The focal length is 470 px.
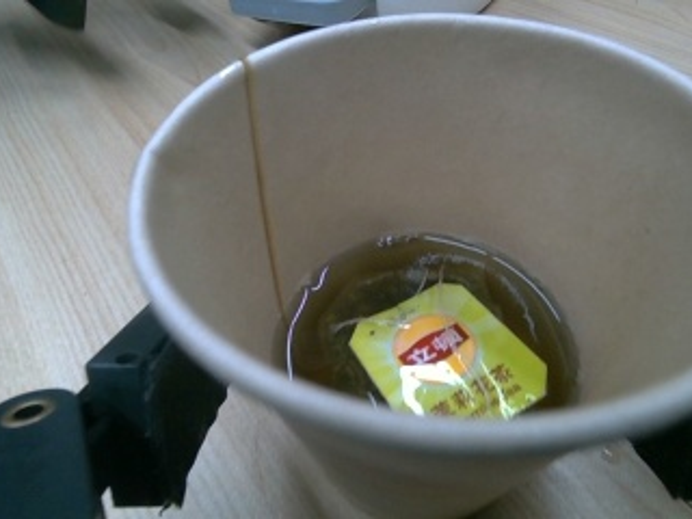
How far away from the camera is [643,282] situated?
2.49 inches

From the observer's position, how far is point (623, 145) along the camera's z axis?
7.3cm

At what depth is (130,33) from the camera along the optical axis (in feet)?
0.919

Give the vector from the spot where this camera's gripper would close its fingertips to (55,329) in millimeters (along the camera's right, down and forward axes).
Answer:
(-101, 15, 33)

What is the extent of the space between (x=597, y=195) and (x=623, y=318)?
0.020m

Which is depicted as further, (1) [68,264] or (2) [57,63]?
(2) [57,63]

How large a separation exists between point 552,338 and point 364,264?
0.036 meters

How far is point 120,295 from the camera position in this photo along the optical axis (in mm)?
152

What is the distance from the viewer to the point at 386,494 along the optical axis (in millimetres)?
64

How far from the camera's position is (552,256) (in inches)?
3.22

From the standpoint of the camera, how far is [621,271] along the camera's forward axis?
0.223ft

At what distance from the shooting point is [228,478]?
0.370 feet

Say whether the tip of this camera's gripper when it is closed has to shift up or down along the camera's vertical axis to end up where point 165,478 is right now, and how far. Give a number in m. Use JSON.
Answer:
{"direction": "down", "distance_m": 0.022}

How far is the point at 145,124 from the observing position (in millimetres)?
215

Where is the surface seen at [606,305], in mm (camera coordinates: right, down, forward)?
(40, 7, 71)

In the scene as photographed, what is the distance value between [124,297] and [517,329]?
4.81 inches

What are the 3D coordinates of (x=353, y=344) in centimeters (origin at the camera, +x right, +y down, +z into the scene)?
(0.1, 1.5, 8.3)

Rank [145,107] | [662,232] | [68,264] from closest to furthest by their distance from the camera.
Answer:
[662,232]
[68,264]
[145,107]

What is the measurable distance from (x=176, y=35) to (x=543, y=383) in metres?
0.280

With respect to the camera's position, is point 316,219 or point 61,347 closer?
point 316,219

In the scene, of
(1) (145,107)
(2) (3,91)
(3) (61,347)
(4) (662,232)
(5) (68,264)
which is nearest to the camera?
(4) (662,232)

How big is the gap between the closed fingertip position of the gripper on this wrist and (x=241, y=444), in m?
0.055

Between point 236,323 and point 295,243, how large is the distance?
0.069 feet

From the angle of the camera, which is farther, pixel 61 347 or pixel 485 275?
pixel 61 347

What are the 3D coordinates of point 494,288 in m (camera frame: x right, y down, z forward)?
(0.027, 0.005, 0.086)

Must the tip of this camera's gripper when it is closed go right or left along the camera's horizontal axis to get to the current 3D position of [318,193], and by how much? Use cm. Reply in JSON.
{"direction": "left", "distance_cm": 1.7}
